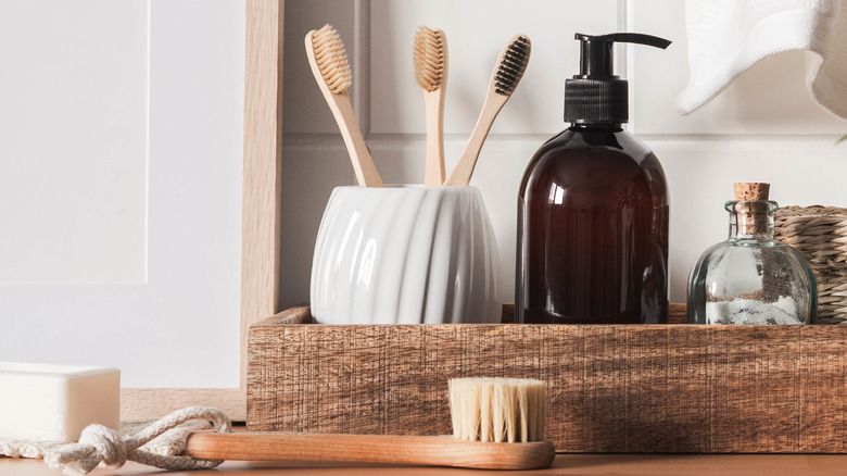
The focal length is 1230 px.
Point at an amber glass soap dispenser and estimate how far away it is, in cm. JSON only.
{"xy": [593, 209], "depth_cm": 62.5}
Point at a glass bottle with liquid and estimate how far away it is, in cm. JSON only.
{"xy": [751, 271], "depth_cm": 60.9}
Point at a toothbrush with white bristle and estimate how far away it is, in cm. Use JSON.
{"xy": [339, 98], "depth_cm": 68.0}
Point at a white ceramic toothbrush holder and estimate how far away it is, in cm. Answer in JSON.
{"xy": [406, 258], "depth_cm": 62.1}
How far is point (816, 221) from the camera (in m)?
0.639
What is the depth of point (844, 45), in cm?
69.1
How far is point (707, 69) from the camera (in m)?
0.692
